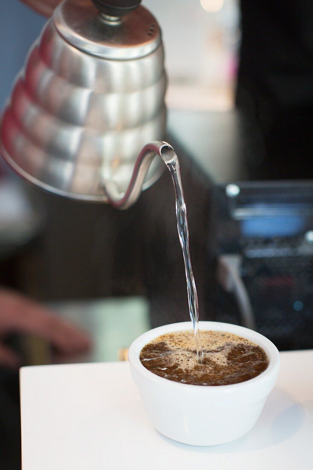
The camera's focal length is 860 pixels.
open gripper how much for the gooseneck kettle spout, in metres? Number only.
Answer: 0.011
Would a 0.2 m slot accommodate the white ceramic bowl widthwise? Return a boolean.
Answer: true
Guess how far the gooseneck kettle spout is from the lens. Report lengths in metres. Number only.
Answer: 0.688
